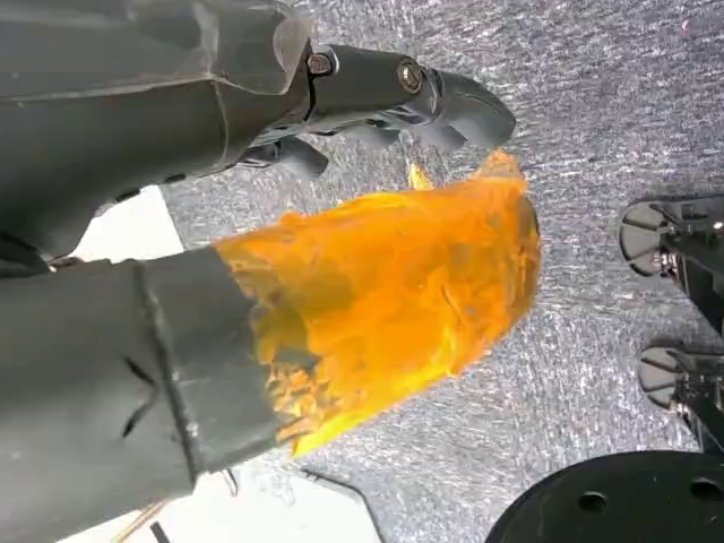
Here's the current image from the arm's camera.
Does the camera see the spot at pixel x=707, y=79 from a shorter distance than the spot at pixel x=527, y=78?
yes

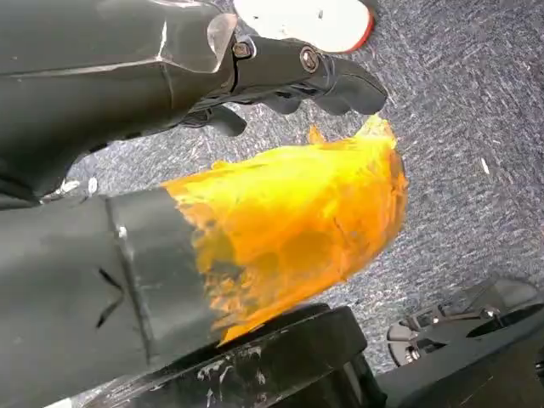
Does the camera see the spot at pixel x=495, y=266 from a shorter distance than the spot at pixel x=284, y=125?
yes

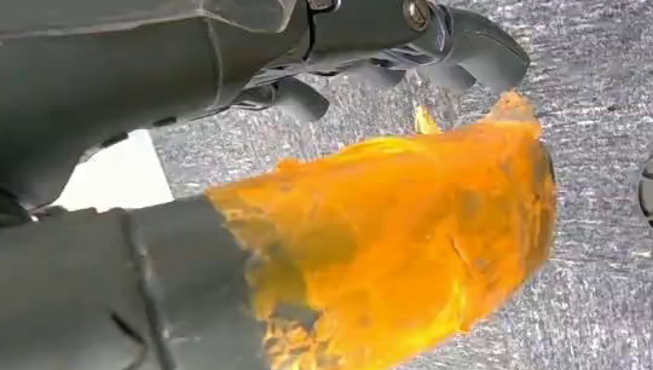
Does the camera see the spot at pixel x=641, y=3 from a shorter distance than the spot at pixel x=438, y=98?
yes

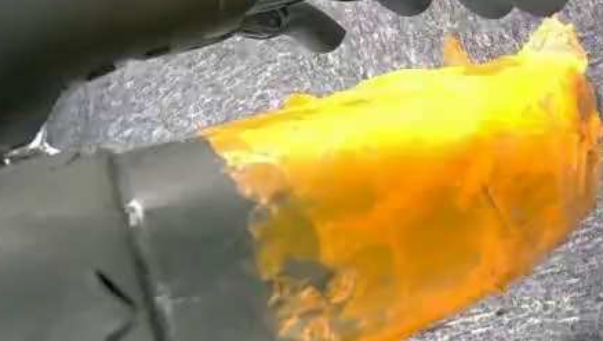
Does the camera see the spot at pixel x=570, y=327 from a shorter distance than the spot at pixel x=364, y=25?
yes

